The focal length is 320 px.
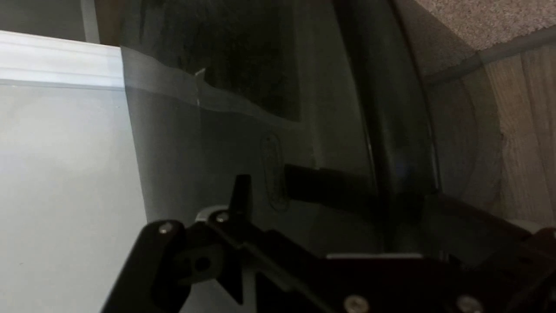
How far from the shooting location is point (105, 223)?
0.394 m

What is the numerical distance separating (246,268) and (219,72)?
142mm

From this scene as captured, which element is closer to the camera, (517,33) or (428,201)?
(428,201)

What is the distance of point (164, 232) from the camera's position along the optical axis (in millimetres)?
104

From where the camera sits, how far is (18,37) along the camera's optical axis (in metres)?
0.363

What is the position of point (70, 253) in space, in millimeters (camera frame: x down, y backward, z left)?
(110, -365, 239)

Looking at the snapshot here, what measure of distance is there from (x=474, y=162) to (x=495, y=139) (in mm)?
90

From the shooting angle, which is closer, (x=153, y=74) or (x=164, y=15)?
(x=164, y=15)

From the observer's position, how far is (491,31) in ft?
1.950

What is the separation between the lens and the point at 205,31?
20.8 centimetres

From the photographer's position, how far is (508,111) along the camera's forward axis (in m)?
0.595

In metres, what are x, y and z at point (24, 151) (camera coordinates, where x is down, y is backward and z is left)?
(-0.007, -0.353, 0.283)

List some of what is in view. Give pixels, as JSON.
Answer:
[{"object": "dark lid", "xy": [217, 144]}]

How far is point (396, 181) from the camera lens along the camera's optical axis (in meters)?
0.132

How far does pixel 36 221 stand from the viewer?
0.349 meters

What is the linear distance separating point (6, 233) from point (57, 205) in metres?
0.051

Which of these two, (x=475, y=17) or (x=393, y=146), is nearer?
(x=393, y=146)

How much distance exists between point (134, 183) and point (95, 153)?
0.060m
